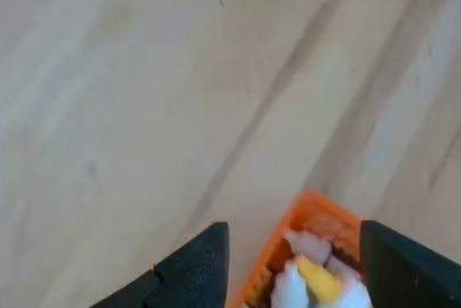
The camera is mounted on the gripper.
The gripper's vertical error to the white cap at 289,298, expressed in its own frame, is 6cm down.
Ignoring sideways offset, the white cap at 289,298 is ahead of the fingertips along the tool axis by 5cm.
